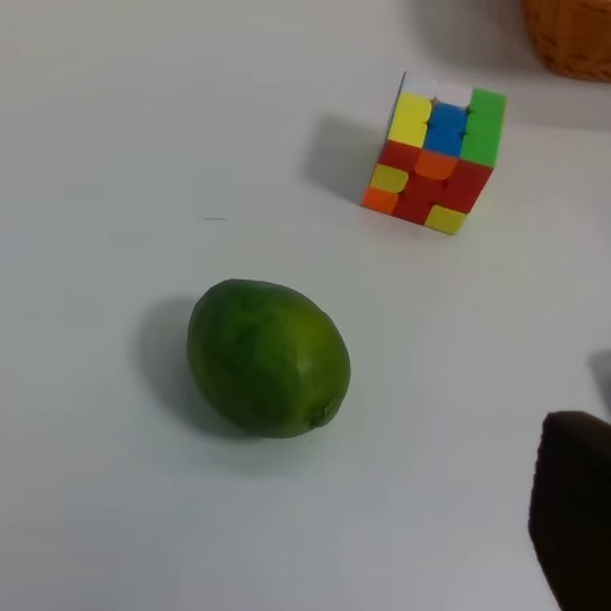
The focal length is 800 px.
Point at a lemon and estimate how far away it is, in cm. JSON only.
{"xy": [269, 357], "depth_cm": 25.3}
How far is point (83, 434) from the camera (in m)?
0.29
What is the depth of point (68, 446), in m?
0.29
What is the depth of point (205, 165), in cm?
37.5
